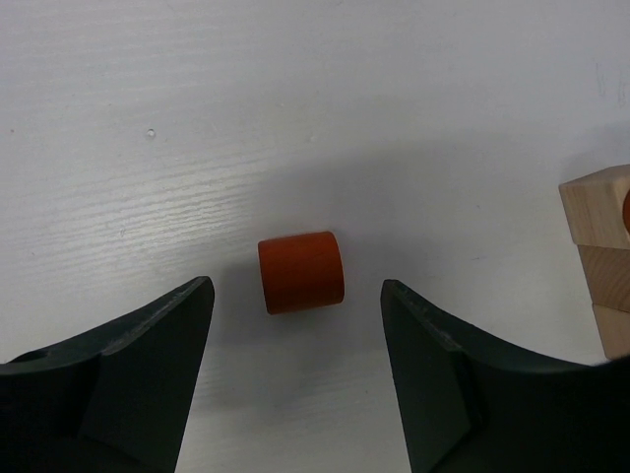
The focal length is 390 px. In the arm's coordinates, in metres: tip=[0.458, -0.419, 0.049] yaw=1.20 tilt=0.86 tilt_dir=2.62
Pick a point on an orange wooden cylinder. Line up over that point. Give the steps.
Orange wooden cylinder: at (301, 271)
Going straight down, the gripper lands at: (296, 286)
Gap right in the image: about 0.000 m
Gap up in the image: about 0.006 m
Image right, in the arm's axes = (cos(yaw), sin(yaw)) = (cos(1.20), sin(1.20)) = (0.362, 0.932)
Image up, in the arm's axes = (-sin(yaw), cos(yaw)) = (-0.932, 0.362)
Move = gap right * image right + gap up * image up = 0.000 * (0.362, 0.932) + 0.006 * (-0.932, 0.362) = (-0.006, 0.002) m
Goal = tip + move = (0.458, -0.419) + (-0.006, 0.002) = (0.452, -0.417) m
Distance to move = sqrt((-0.006)^2 + 0.002^2) = 0.006 m
Lined up already (within 0.02 m)? 0.006 < 0.02, so yes
